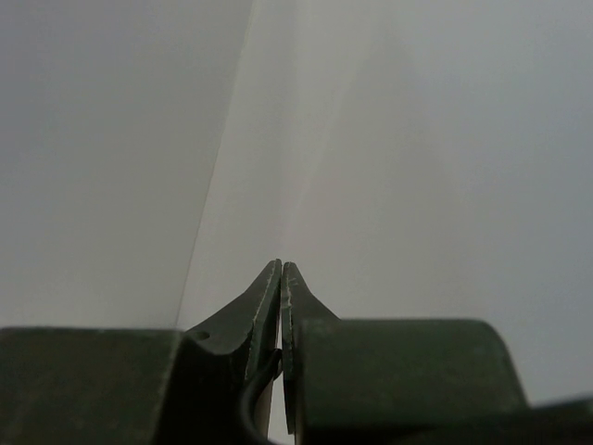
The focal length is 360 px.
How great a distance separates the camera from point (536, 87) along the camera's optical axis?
0.800ft

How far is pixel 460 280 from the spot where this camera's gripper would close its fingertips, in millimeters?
203

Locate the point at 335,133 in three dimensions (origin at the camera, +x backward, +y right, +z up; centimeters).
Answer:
(-40.3, 4.3, 10.6)

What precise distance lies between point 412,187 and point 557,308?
0.143 meters

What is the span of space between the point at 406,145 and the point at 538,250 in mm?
140

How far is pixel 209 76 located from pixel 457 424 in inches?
23.84

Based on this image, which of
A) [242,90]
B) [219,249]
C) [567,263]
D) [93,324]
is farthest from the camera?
[93,324]

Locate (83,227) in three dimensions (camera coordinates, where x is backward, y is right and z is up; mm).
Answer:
(-586, -347, 1)

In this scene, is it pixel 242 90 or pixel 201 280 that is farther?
pixel 201 280

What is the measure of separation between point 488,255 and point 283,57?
358mm

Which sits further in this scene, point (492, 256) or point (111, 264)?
point (111, 264)

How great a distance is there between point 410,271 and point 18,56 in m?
0.508

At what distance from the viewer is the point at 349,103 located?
15.18 inches

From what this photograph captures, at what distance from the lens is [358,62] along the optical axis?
1.229ft

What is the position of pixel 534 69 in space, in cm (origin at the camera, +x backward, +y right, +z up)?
(-24.4, 16.1, 10.7)

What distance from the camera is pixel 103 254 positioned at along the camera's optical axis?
63.2cm

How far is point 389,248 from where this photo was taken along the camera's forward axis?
0.350 meters

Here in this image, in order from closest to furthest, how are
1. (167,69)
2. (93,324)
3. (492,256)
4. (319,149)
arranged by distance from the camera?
(492,256) < (319,149) < (167,69) < (93,324)

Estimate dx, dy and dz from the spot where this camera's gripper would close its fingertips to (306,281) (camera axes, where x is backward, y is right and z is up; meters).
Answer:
(-0.304, 0.018, -0.050)

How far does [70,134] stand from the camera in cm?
50.2

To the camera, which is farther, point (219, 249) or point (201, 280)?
point (201, 280)

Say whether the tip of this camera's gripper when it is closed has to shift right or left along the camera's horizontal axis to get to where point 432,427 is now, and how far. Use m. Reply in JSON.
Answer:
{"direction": "right", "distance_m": 0.017}

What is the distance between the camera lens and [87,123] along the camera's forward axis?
0.505 meters

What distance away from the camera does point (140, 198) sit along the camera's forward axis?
61.2cm

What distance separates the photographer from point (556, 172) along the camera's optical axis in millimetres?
238

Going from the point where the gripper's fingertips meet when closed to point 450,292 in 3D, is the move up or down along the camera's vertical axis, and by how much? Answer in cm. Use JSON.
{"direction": "down", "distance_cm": 3.7}

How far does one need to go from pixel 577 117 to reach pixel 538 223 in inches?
2.80
